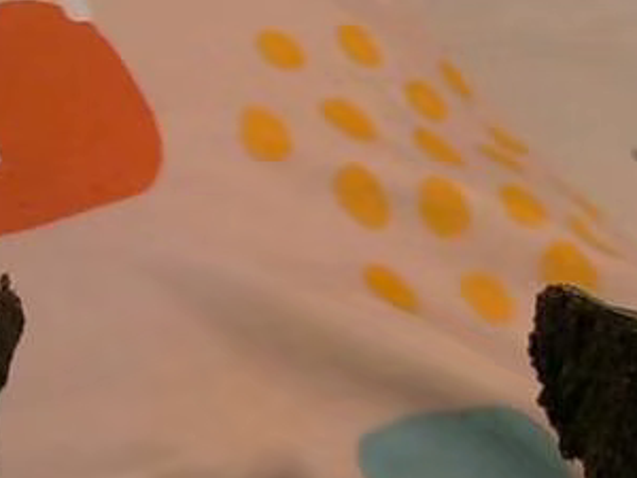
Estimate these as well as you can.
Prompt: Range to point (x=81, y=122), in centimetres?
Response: 19.9

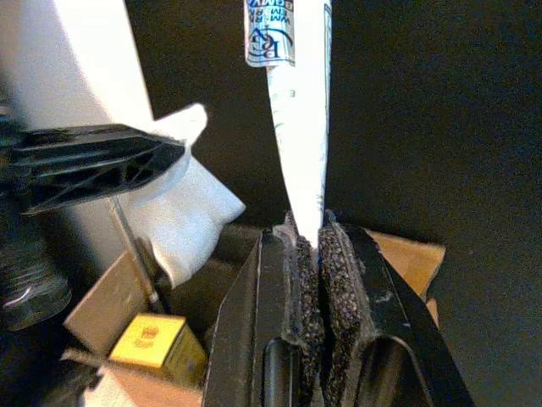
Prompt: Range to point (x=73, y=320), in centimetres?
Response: 50.5

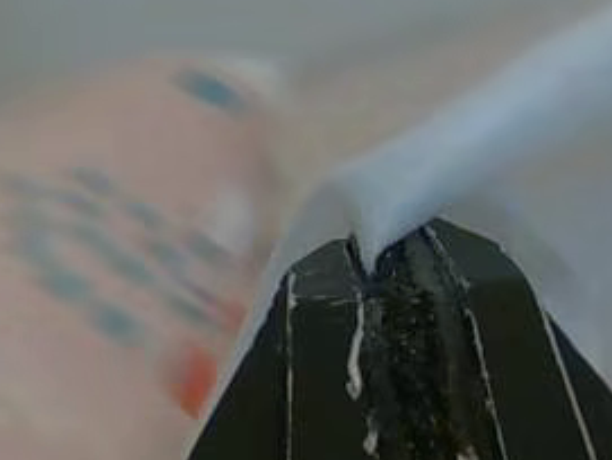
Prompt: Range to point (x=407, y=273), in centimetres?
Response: 8.5

